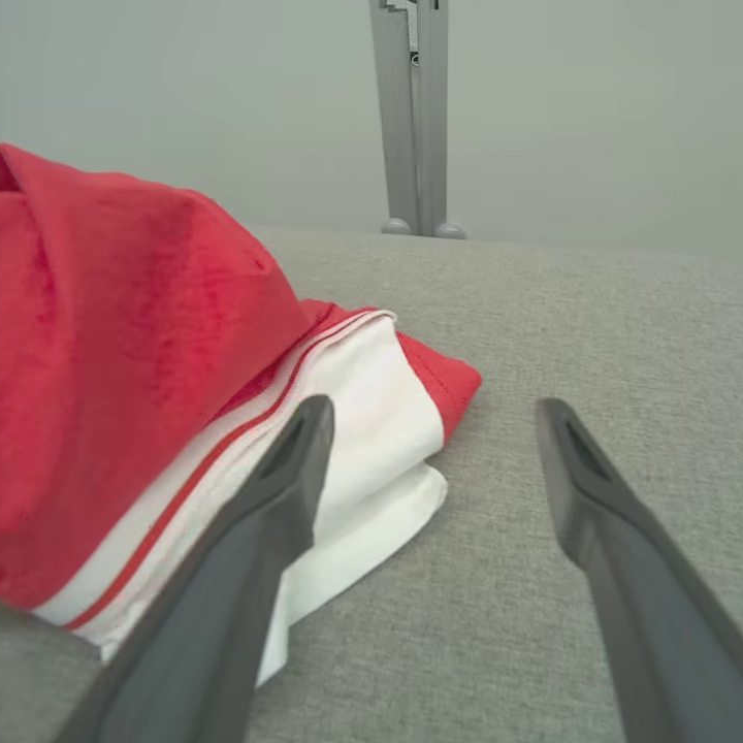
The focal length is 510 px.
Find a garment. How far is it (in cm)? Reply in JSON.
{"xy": [64, 381], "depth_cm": 13.2}
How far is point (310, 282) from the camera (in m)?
0.304
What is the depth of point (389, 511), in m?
0.178
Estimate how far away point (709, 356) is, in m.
0.242
